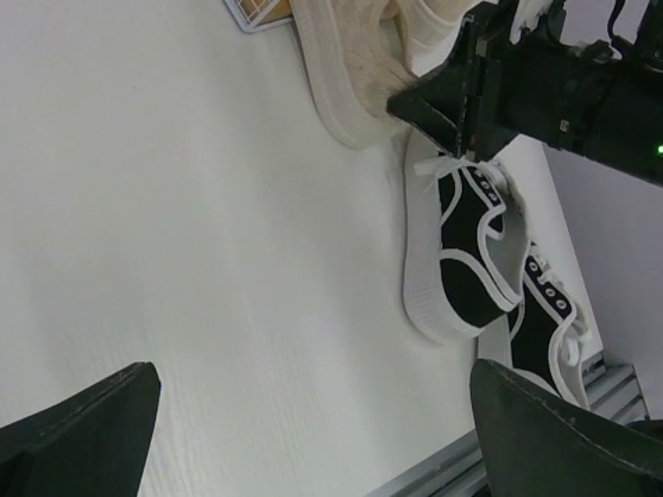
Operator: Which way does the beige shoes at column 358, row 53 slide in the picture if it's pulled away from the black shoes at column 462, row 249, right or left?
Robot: Left
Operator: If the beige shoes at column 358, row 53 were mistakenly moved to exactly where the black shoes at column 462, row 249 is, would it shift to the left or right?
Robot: Right
